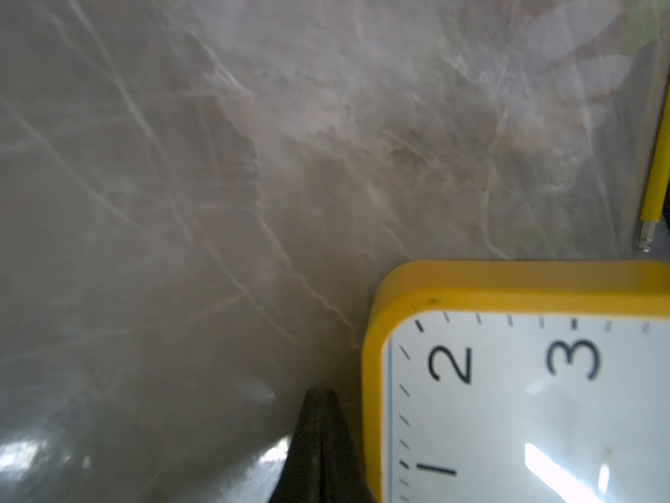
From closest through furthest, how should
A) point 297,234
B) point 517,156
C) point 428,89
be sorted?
1. point 297,234
2. point 428,89
3. point 517,156

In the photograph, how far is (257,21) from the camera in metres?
0.079

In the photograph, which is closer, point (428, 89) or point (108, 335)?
point (108, 335)

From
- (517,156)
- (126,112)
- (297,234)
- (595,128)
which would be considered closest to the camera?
(126,112)

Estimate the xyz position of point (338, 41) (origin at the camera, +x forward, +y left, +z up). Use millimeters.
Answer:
(91, -1, 64)

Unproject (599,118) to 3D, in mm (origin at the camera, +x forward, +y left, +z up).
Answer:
(172, -153, 72)

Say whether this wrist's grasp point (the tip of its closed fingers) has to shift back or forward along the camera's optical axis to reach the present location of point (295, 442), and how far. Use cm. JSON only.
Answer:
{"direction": "back", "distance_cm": 2.4}

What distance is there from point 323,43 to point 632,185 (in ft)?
0.749

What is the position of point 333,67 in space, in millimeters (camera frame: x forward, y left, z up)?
(91, 1, 56)

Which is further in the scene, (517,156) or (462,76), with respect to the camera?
(517,156)

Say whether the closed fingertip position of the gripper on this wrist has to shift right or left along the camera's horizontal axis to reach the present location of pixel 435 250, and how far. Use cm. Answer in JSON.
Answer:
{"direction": "right", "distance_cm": 4.6}

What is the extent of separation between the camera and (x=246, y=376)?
0.085 metres

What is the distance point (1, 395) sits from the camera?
59 mm

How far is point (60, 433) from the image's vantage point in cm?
6.4

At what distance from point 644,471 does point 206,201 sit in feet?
0.421

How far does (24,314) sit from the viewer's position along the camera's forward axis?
60 millimetres

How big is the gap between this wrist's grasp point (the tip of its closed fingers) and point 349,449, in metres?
0.028

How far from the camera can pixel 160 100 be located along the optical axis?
6.9 cm

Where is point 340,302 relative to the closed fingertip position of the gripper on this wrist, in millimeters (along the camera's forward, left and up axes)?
(3, -7, 33)

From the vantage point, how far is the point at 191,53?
72 millimetres

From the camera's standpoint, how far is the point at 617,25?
17.4 centimetres

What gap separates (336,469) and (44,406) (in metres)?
0.070

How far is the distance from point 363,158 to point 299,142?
0.95 inches

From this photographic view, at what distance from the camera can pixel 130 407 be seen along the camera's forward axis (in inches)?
2.78

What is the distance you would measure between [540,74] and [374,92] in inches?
3.97

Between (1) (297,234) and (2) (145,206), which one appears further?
(1) (297,234)
